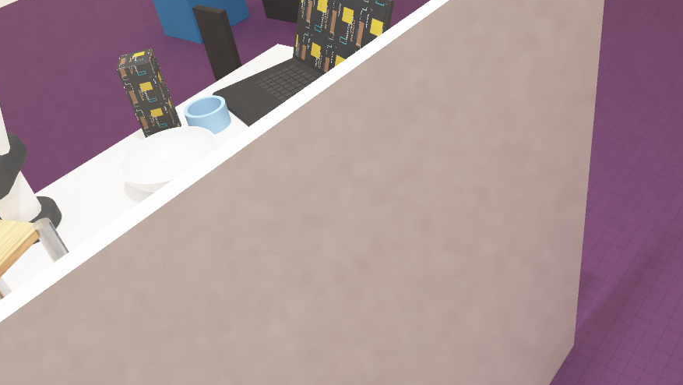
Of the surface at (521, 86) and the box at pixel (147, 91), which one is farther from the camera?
box at pixel (147, 91)
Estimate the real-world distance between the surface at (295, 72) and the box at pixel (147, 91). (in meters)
0.37
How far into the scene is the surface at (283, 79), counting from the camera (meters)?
1.47
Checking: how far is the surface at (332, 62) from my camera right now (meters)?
1.42
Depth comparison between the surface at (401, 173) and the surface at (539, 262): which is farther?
surface at (539, 262)
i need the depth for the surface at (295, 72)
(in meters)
1.49
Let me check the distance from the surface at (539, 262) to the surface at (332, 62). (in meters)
0.63
